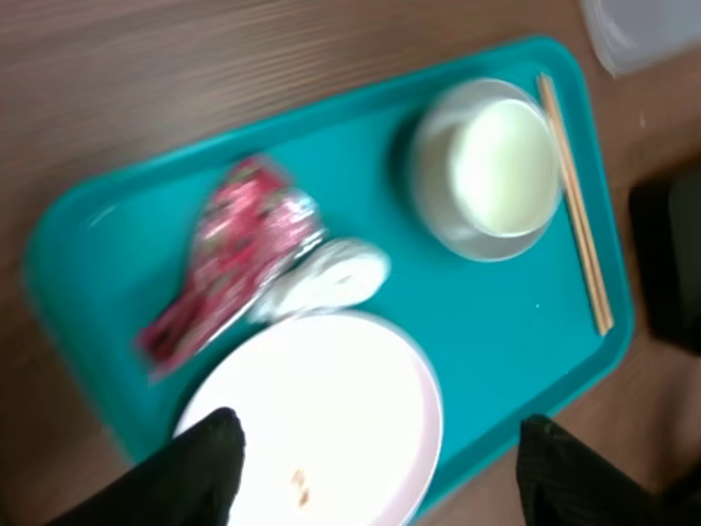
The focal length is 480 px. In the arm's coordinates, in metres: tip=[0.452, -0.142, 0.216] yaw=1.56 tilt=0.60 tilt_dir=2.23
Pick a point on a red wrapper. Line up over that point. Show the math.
Red wrapper: at (230, 256)
Spot straight below the gripper: (216, 292)
Error right in the image ≈ 0.009 m
Error up in the image ≈ 0.020 m
Image right, in the arm's axes = (cos(yaw), sin(yaw)) = (cos(1.56), sin(1.56)) = (0.011, 1.000)
Image up, in the arm's axes = (-sin(yaw), cos(yaw)) = (-1.000, 0.011)
Move = error right · image right + error up · image up = 0.009 · (0.011, 1.000) + 0.020 · (-1.000, 0.011) = (-0.020, 0.009) m
Target = tip + move = (0.452, -0.142) + (-0.020, 0.009) = (0.432, -0.133) m
Length of the move = √((-0.020)² + 0.009²) = 0.022 m
Lined up before moving (within 0.02 m)? 0.022 ≥ 0.02, so no
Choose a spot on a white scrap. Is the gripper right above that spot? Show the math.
White scrap: at (330, 278)
Spot straight below the gripper: (216, 292)
Error right in the image ≈ 0.063 m
Error up in the image ≈ 0.007 m
Image right, in the arm's axes = (cos(yaw), sin(yaw)) = (cos(1.56), sin(1.56)) = (0.011, 1.000)
Image up, in the arm's axes = (-sin(yaw), cos(yaw)) = (-1.000, 0.011)
Move = error right · image right + error up · image up = 0.063 · (0.011, 1.000) + 0.007 · (-1.000, 0.011) = (-0.006, 0.063) m
Target = tip + move = (0.452, -0.142) + (-0.006, 0.063) = (0.446, -0.079) m
Length of the move = √((-0.006)² + 0.063²) = 0.063 m
Lined up (within 0.02 m)? 0.063 ≥ 0.02, so no
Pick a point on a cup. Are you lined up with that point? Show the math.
Cup: at (507, 165)
Spot straight below the gripper: (216, 292)
Error right in the image ≈ 0.150 m
Error up in the image ≈ 0.074 m
Image right, in the arm's axes = (cos(yaw), sin(yaw)) = (cos(1.56), sin(1.56)) = (0.011, 1.000)
Image up, in the arm's axes = (-sin(yaw), cos(yaw)) = (-1.000, 0.011)
Move = error right · image right + error up · image up = 0.150 · (0.011, 1.000) + 0.074 · (-1.000, 0.011) = (-0.072, 0.151) m
Target = tip + move = (0.452, -0.142) + (-0.072, 0.151) = (0.380, 0.009) m
Length of the move = √((-0.072)² + 0.151²) = 0.167 m
Lined up (within 0.02 m)? 0.167 ≥ 0.02, so no
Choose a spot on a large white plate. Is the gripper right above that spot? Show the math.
Large white plate: at (323, 409)
Spot straight below the gripper: (216, 292)
Error right in the image ≈ 0.070 m
Error up in the image ≈ -0.086 m
Image right, in the arm's axes = (cos(yaw), sin(yaw)) = (cos(1.56), sin(1.56)) = (0.011, 1.000)
Image up, in the arm's axes = (-sin(yaw), cos(yaw)) = (-1.000, 0.011)
Move = error right · image right + error up · image up = 0.070 · (0.011, 1.000) + (-0.086) · (-1.000, 0.011) = (0.087, 0.069) m
Target = tip + move = (0.452, -0.142) + (0.087, 0.069) = (0.539, -0.073) m
Length of the move = √(0.087² + 0.069²) = 0.111 m
Lined up (within 0.02 m)? 0.111 ≥ 0.02, so no
